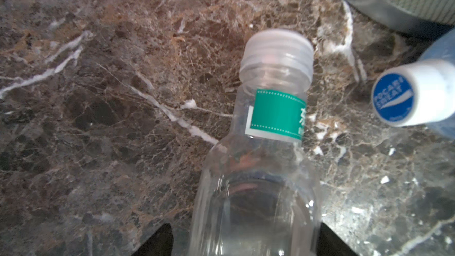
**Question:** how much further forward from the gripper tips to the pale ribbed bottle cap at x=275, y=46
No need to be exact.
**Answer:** around 0.03 meters

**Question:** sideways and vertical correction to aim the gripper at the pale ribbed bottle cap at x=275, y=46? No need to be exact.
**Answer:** right 0.02 meters, up 0.08 meters

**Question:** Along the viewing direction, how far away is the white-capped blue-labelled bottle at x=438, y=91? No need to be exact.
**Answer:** around 0.08 meters

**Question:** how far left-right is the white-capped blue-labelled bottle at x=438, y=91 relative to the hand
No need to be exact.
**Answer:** right 0.09 meters

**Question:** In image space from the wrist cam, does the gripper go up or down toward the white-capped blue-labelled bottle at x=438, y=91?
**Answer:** up

